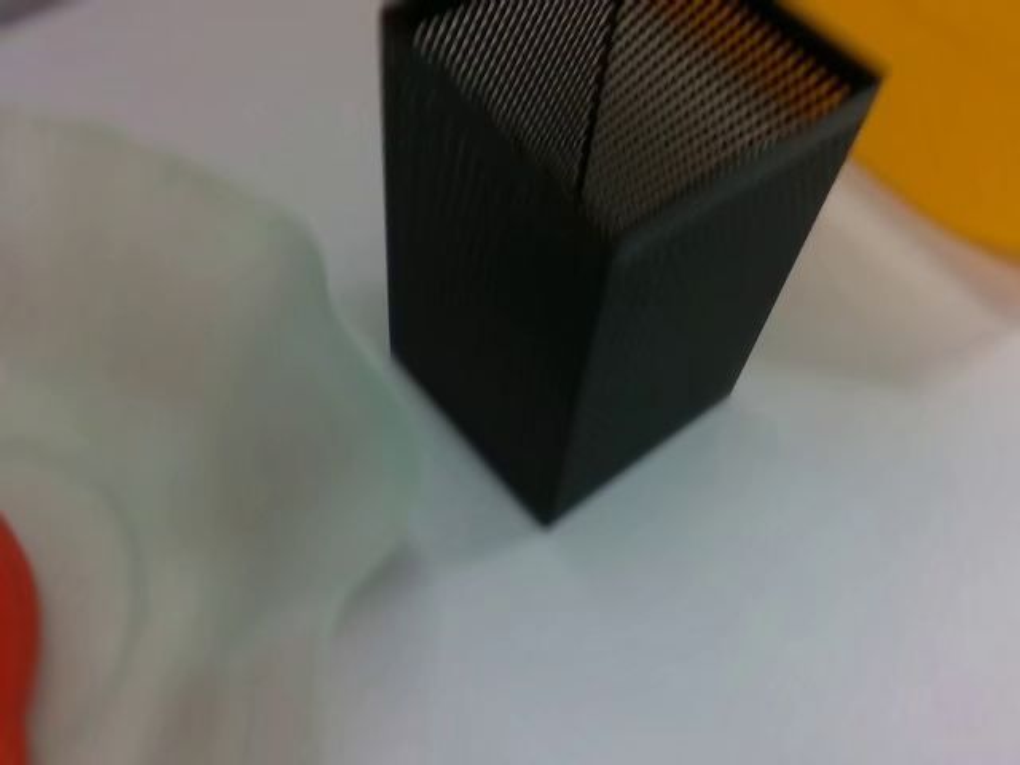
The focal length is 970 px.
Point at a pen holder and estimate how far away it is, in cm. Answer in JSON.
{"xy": [606, 273], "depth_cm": 17.6}
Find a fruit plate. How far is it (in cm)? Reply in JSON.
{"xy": [190, 399], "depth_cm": 26.1}
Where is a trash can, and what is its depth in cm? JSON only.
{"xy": [534, 303], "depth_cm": 20.2}
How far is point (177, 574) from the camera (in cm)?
24.0
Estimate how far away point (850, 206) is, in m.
0.33
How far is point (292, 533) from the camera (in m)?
0.23
